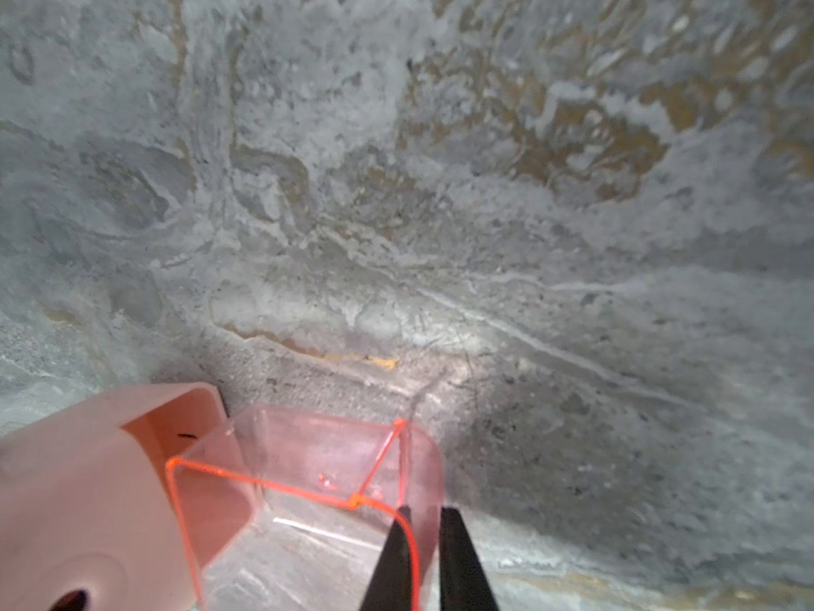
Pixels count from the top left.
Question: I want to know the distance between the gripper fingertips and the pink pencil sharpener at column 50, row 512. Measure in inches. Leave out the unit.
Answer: 3.4

